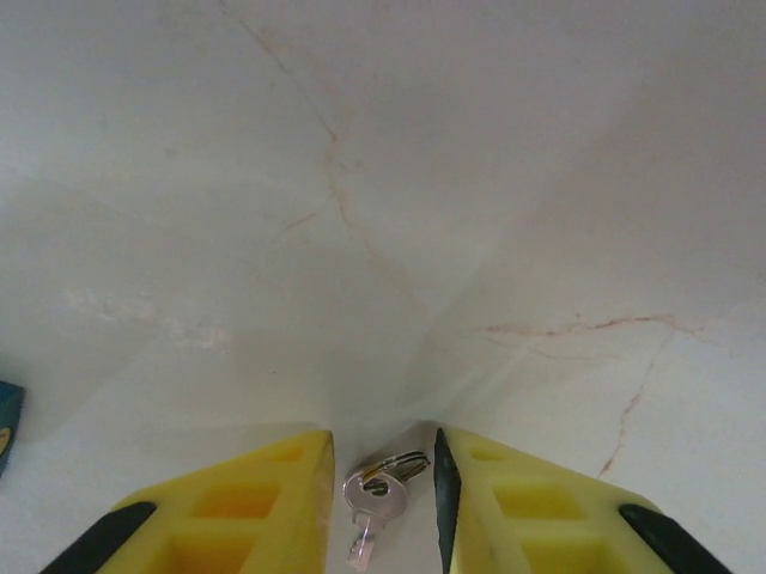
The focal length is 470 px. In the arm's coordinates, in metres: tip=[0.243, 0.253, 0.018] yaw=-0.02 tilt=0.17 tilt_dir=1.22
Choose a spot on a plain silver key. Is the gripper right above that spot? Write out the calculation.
Plain silver key: pixel (384, 502)
Going straight down, the gripper lands at: (386, 442)
Offset right in the image ≈ -0.001 m
Offset up in the image ≈ -0.014 m
Image right, in the arm's axes = (cos(yaw), sin(yaw)) = (cos(-0.02), sin(-0.02)) = (1.000, -0.020)
Image up, in the arm's axes = (-sin(yaw), cos(yaw)) = (0.020, 1.000)
Move = offset right · image right + offset up · image up = -0.001 · (1.000, -0.020) + (-0.014) · (0.020, 1.000) = (-0.001, -0.014) m
Target = tip + move = (0.243, 0.253) + (-0.001, -0.014) = (0.242, 0.239) m
Length of the move = √((-0.001)² + (-0.014)²) = 0.014 m
Lined up (within 0.02 m)? 0.014 < 0.02, so yes
